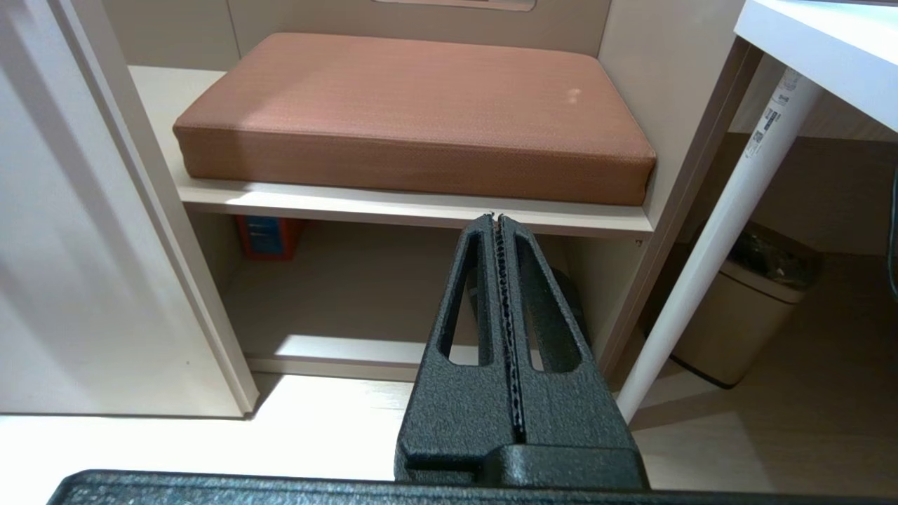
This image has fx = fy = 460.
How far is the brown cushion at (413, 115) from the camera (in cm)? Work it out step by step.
Physical size ≈ 67.2 cm
Edges: (195, 101), (640, 130)
Size in the image = √((640 − 195)² + (130 − 101)²) = 446 px
Depth = focal length × physical size / size in the image = 460 × 67.2 / 446 = 69.3 cm
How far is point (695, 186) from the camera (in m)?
0.59
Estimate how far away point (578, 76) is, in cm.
84.8
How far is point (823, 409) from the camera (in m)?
0.93
